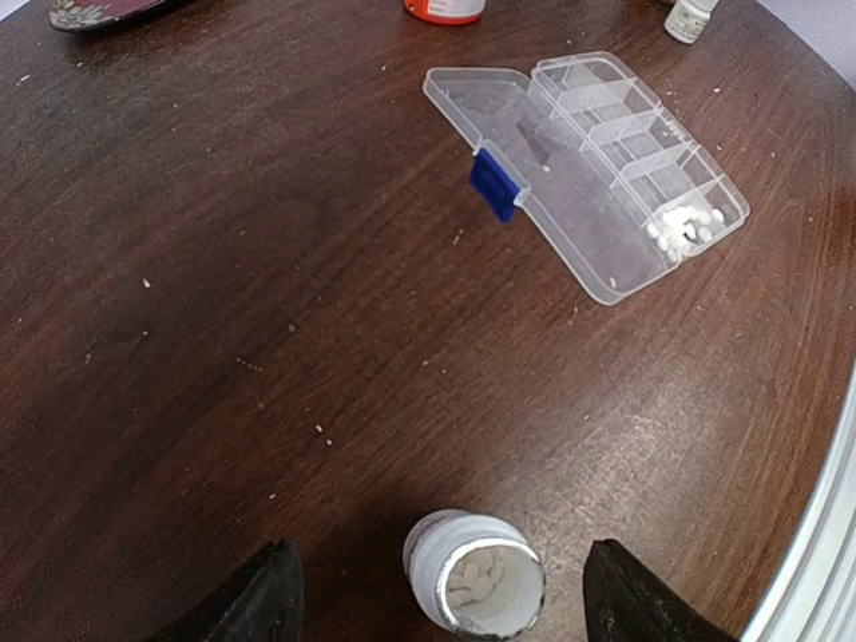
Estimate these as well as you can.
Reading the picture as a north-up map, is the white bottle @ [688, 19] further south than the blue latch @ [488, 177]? no
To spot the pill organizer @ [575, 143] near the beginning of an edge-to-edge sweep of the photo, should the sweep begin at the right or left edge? right
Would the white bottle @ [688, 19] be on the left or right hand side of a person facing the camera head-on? left
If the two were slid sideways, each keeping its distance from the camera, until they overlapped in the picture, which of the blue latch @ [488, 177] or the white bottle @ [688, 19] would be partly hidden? the white bottle
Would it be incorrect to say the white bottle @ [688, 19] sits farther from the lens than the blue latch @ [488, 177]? no
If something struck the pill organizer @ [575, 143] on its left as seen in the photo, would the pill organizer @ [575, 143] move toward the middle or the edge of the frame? the edge
